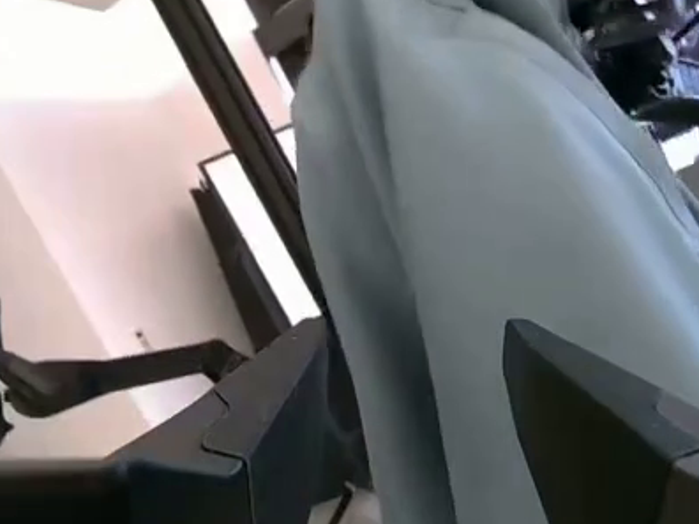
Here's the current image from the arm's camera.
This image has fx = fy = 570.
Can you tell how far pixel x=242, y=212 is from the camera? Tell me briefly.

8.8 feet, roughly.

Is pixel x=299, y=512 nearer to the point the photo was taken from than pixel x=193, y=221?

yes

Where along the depth axis is pixel x=103, y=424, counting from the camera? Tell me briefly.

8.9 feet from the camera.

Quick one: depth of pixel x=193, y=180? Tell me briefly.

About 11.1 feet.

What is the distance between pixel x=193, y=221 and pixel x=193, y=180, measured point to point? Tell me briefly.

Around 0.9 feet, point to point.

I want to know how far pixel x=105, y=22 is from the camera. Answer in a sentence.

Pixel x=105, y=22 sits about 10.9 feet away.

